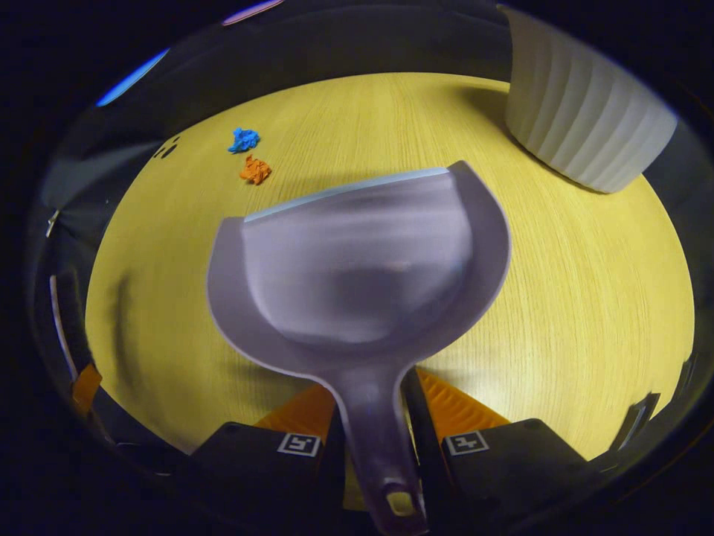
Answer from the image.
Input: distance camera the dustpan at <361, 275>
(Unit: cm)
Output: 16.5
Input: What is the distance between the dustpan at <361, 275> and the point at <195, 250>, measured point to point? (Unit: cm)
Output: 18.7
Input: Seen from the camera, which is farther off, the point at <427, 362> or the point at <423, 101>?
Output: point at <423, 101>
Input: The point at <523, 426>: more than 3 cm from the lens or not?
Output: yes
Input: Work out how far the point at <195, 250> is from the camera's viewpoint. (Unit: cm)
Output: 21.4
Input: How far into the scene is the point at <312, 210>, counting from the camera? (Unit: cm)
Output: 18.8
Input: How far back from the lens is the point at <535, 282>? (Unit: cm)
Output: 13.5
